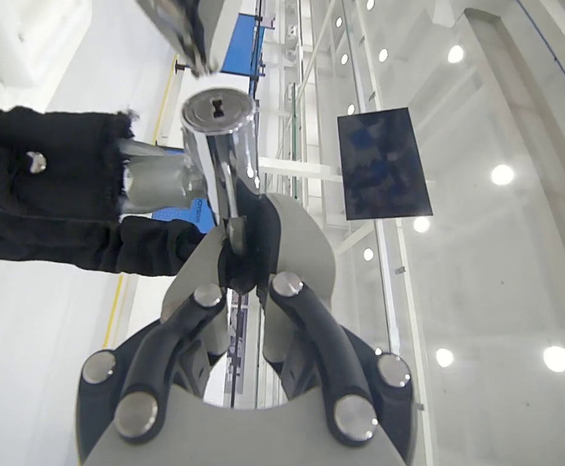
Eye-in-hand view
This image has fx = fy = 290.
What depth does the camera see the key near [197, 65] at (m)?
around 0.10 metres

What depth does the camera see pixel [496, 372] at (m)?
around 3.44 metres

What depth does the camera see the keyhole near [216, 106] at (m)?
around 0.08 metres

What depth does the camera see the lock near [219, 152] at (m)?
around 0.08 metres

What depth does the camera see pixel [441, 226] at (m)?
around 4.07 metres

